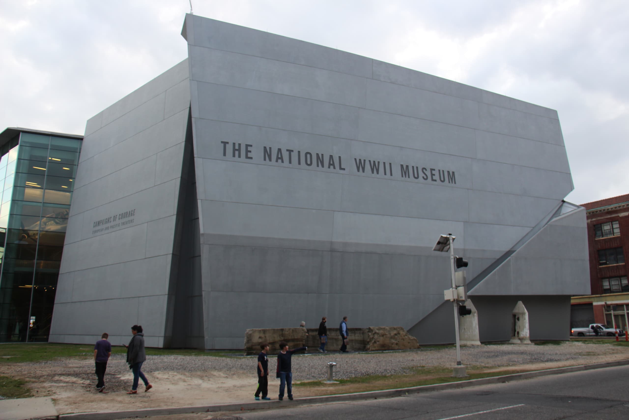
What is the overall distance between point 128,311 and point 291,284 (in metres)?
9.87

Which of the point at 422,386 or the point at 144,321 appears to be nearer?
the point at 422,386

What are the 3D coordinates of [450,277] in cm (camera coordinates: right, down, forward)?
(765, 376, 2625)

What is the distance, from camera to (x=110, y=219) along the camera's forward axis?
95.7ft

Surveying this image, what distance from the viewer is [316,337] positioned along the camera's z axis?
70.0 feet

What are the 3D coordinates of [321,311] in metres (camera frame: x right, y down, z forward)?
(0.34, 4.99, 23.02)

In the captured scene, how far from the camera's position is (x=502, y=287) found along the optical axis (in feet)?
86.0

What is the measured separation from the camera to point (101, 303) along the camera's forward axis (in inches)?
1102

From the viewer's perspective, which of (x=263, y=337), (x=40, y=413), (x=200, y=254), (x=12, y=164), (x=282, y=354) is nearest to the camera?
(x=40, y=413)

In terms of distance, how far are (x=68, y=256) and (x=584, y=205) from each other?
57.4 metres

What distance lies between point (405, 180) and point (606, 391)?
16.0m

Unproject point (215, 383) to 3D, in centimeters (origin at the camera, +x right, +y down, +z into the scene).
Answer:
(-277, 484, 1309)

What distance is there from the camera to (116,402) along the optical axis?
10250 mm

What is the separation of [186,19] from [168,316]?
48.5 ft

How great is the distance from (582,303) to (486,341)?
3742cm

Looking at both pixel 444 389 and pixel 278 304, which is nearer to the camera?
pixel 444 389

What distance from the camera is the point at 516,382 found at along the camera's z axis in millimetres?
13273

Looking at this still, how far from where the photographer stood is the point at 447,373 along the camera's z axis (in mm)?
14727

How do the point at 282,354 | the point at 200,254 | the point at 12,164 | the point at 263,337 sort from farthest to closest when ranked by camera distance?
1. the point at 12,164
2. the point at 200,254
3. the point at 263,337
4. the point at 282,354

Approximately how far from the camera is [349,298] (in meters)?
23.5

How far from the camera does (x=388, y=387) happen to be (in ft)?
39.9

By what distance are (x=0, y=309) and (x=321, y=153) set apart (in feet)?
82.0

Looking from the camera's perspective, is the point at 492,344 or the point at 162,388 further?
the point at 492,344
